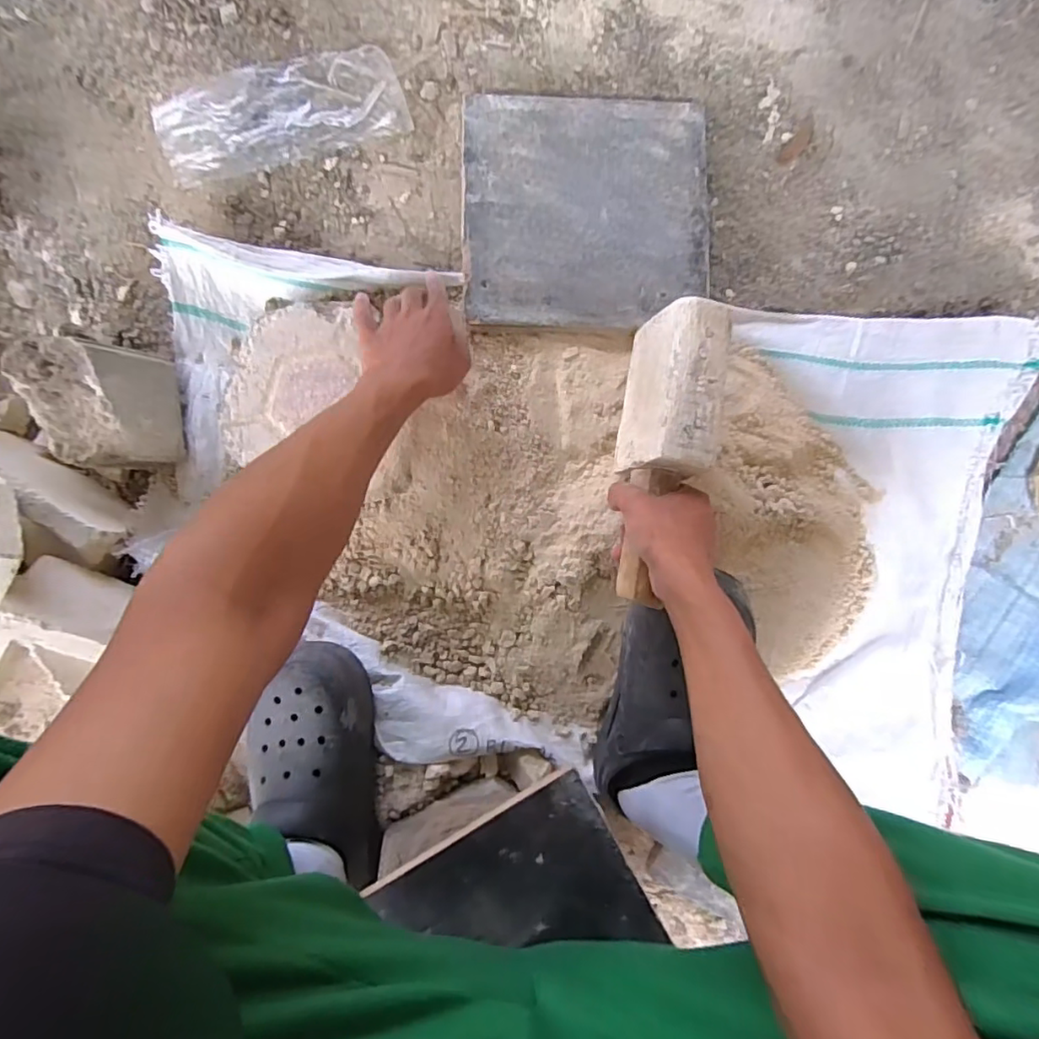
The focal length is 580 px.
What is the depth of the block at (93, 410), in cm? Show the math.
Opposite edges: (3, 375), (177, 375)
Real span ≈ 16.6 cm
Apparent span = 177 - 3 = 174 px
Distance from the camera = focal length × real span / apparent span = 580 × 16.6 / 174 = 55.3 cm
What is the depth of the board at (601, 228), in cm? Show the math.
Opposite edges: (462, 212), (708, 212)
Real span ≈ 24.8 cm
Apparent span = 708 - 462 = 246 px
Distance from the camera = focal length × real span / apparent span = 580 × 24.8 / 246 = 58.5 cm
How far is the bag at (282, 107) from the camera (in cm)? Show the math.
Opposite edges: (159, 142), (400, 86)
Real span ≈ 25.1 cm
Apparent span = √((400 - 159)² + (142 - 86)²) = 247 px
Distance from the camera = focal length × real span / apparent span = 580 × 25.1 / 247 = 58.9 cm
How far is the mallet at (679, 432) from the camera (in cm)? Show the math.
Opposite edges: (690, 296), (645, 605)
Real span ≈ 26.7 cm
Apparent span = √((690 - 645)² + (605 - 296)²) = 312 px
Distance from the camera = focal length × real span / apparent span = 580 × 26.7 / 312 = 49.6 cm
